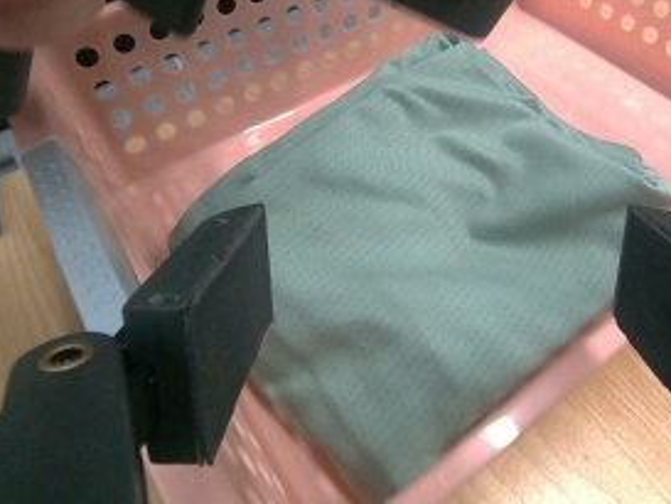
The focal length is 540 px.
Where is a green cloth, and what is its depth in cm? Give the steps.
Position in the image: (446, 202)
Edge pixels: (261, 383), (551, 113)
Apparent size = √((551 - 261)² + (383 - 113)²) = 396 px
True size ≈ 15.2 cm
Depth = focal length · true size / apparent size = 540 · 15.2 / 396 = 20.7 cm
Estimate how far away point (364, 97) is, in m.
0.223
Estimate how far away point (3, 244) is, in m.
0.242
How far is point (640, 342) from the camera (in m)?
0.094
